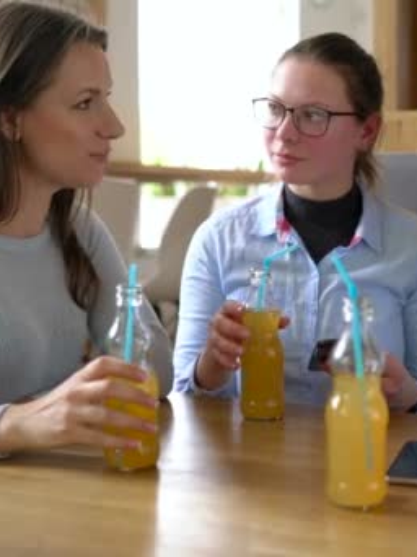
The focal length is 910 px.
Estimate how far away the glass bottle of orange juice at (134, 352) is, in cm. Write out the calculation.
Opposite edges: (133, 285), (132, 470)
Real span ≈ 23.3 cm
Span in pixels = √((133 − 132)² + (470 − 285)²) = 185 px
Depth = focal length × real span ÷ span in pixels = 910 × 23.3 ÷ 185 = 114.6 cm
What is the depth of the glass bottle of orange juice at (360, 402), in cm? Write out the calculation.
Opposite edges: (360, 300), (359, 509)
Real span ≈ 23.2 cm
Span in pixels = √((360 − 359)² + (509 − 300)²) = 209 px
Depth = focal length × real span ÷ span in pixels = 910 × 23.2 ÷ 209 = 101.0 cm
